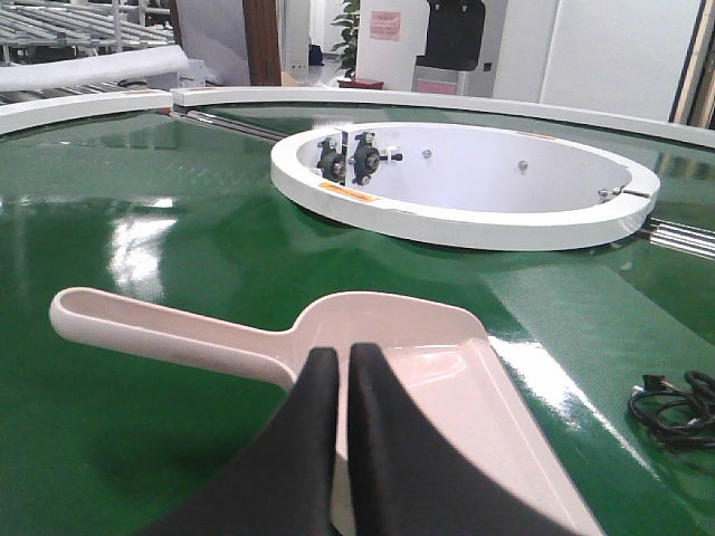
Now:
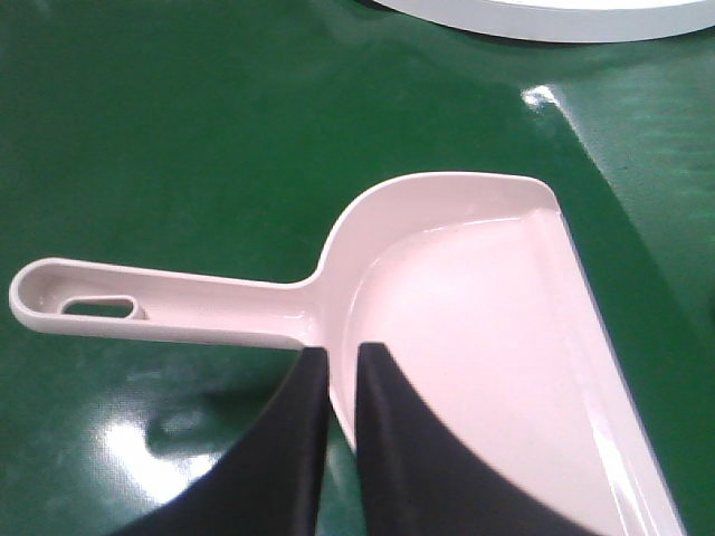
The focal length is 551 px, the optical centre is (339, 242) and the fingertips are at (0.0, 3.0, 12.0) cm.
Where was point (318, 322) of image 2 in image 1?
[292, 366]
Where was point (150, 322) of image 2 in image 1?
[159, 333]
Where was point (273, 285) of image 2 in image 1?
[256, 330]
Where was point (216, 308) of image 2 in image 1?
[209, 341]
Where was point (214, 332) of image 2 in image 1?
[207, 350]
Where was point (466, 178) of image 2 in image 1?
[411, 301]
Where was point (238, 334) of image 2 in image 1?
[225, 353]
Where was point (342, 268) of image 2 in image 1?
[313, 338]
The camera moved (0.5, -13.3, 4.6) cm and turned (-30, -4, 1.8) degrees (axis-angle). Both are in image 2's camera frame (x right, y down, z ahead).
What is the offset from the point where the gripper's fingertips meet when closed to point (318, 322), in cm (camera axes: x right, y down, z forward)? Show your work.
In image 1: (292, 366)
Lens distortion: small
Without the rotation = (292, 366) rotated by (30, 4, -1.8) degrees = (330, 71)
Shift in y = 71 - 322 = -251 px
Pixels from centre = 71 - 242 = -171 px
Depth = (focal length * move down - pixels from centre * move ahead) / shift = (551 * (-13.3) - (-171) * 4.6) / (-251) = (-7328.3 - (-786.6)) / (-251) = -6541.7 / (-251) = 26.1 cm
Right of the camera = (x - centre x) * depth / focal length = (318 - 339) * 26.1 / 551 = -1.0 cm
Down from the camera = (y - centre y) * depth / focal length = (322 - 242) * 26.1 / 551 = 3.8 cm
From the fingertips = (right, down, depth) - fingertips = (-1.0, 3.8, 26.1) - (0.0, 3.0, 12.0) = (-1.0, 0.8, 14.1) cm
Would closing now pinch that exact spot? no
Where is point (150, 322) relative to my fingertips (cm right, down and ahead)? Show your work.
In image 1: (159, 333)
Lens distortion: small
Without the rotation = (159, 333) rotated by (30, 4, -1.8) degrees = (192, 41)
Shift in y = 41 - 322 = -281 px
Pixels from centre = 41 - 242 = -201 px
Depth = (focal length * move down - pixels from centre * move ahead) / shift = (551 * (-13.3) - (-201) * 4.6) / (-281) = (-7328.3 - (-924.6)) / (-281) = -6403.7 / (-281) = 22.8 cm
Right of the camera = (x - centre x) * depth / focal length = (150 - 339) * 22.8 / 551 = -7.8 cm
Down from the camera = (y - centre y) * depth / focal length = (322 - 242) * 22.8 / 551 = 3.3 cm
From the fingertips = (right, down, depth) - fingertips = (-7.8, 3.3, 22.8) - (0.0, 3.0, 12.0) = (-7.8, 0.3, 10.8) cm
Would closing now pinch that exact spot? no
